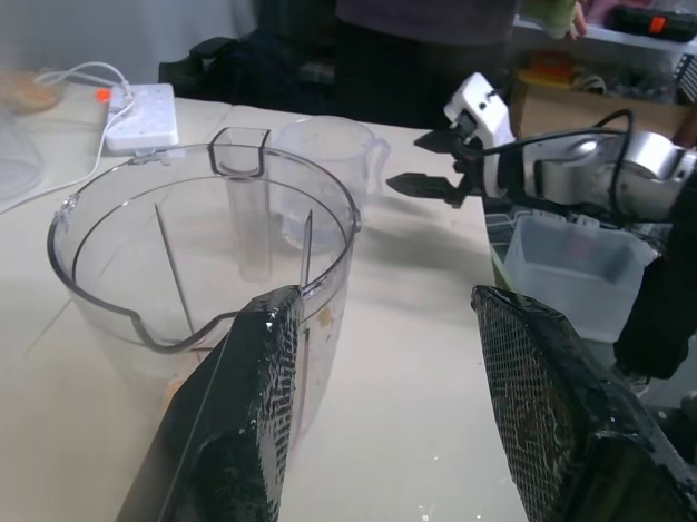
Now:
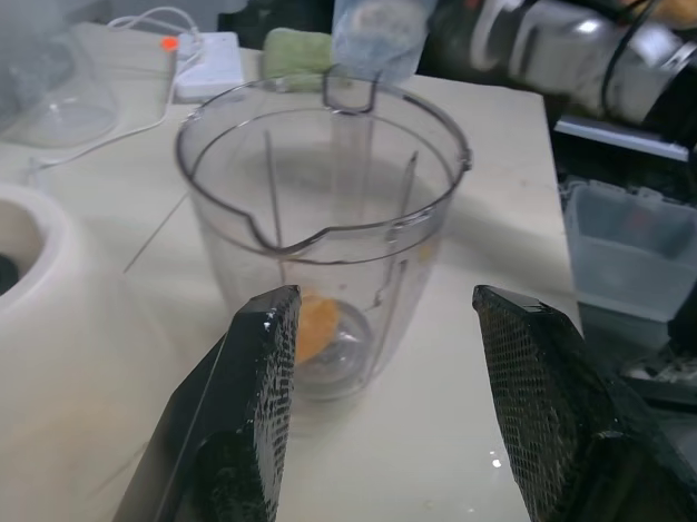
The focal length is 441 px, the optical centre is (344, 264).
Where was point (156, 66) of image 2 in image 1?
[87, 118]
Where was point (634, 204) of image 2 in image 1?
[574, 231]
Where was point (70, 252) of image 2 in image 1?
out of view
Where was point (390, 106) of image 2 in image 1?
[279, 168]
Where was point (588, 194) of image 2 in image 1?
[531, 223]
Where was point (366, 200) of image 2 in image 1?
[271, 260]
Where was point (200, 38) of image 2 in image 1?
[132, 91]
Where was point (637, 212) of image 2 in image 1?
[577, 238]
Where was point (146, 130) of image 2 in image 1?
[71, 186]
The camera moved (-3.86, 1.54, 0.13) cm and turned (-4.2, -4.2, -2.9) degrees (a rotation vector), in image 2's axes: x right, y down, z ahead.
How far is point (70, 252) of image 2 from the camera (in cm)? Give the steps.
Match in image 1: out of view, so can't triangulate
Depth ≈ 18.6 cm
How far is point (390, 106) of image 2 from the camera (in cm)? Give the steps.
Match in image 1: (279, 168)
Lens distortion: small
Without the rotation = (279, 168) rotated by (4.2, 4.2, 2.9) degrees = (317, 132)
Disparity in x = 317 − 390 = -73 px
Pixels from centre = 317 − 344 = -27 px
Depth = (focal length × move right − pixels from centre × move ahead) / disparity = (441 × (-3.86) − (-27) × 0.13) / (-73) = (-1702.26 − (-3.51)) / (-73) = -1698.75 / (-73) = 23.3 cm
